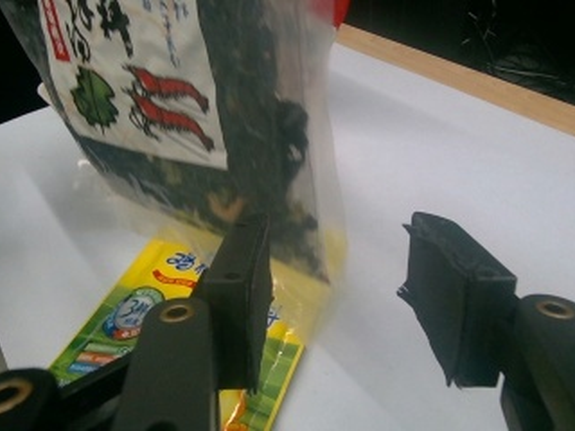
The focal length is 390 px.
pixel (x=518, y=74) z-depth (cm) = 172.7
pixel (x=527, y=202) depth estimate (cm) = 32.8
camera-nearest of pixel (x=369, y=250) and pixel (x=468, y=130) = pixel (x=369, y=250)
camera-to-pixel (x=160, y=76) distance (cm) = 16.9
distance camera to pixel (x=457, y=149) (cm) = 38.3
